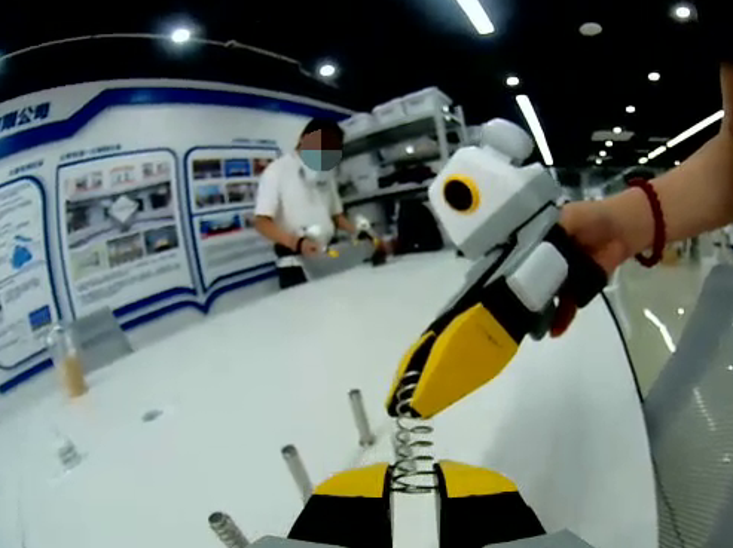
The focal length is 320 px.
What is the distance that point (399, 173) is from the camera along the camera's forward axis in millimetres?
2467

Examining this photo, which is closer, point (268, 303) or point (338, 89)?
point (268, 303)

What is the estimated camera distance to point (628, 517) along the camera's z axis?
10.2 cm

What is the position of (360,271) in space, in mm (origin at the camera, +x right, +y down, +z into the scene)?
(-29, -15, 1521)

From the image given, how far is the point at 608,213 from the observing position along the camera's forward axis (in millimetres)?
172

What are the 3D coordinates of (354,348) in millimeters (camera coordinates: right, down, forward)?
(-21, 126, 528)

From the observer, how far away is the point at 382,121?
254.3 centimetres

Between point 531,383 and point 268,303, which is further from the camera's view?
point 268,303

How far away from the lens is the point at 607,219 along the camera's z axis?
170 mm

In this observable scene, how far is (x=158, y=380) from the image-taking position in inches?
20.51

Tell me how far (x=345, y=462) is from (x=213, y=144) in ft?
8.559

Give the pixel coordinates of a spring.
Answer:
(412, 449)

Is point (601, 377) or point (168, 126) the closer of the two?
point (601, 377)

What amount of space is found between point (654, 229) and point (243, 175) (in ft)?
8.974

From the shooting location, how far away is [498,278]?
0.133 meters

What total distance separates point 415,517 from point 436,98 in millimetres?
2638

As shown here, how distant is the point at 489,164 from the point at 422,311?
527mm

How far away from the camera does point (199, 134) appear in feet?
6.832
